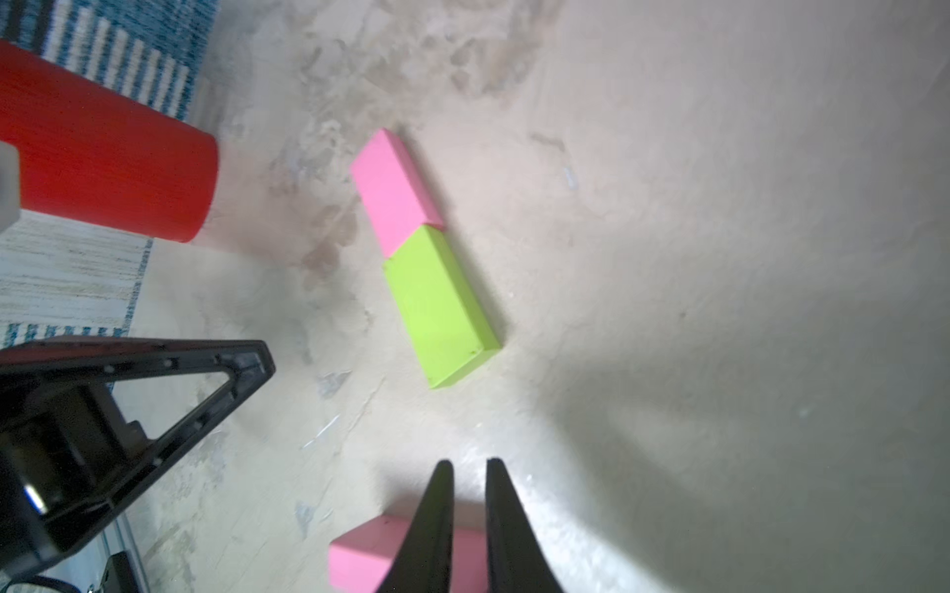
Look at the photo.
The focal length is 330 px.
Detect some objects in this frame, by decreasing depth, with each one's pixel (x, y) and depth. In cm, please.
1. pink block: [396, 200], 15.7 cm
2. green block: [451, 335], 13.1 cm
3. pink block: [359, 559], 12.5 cm

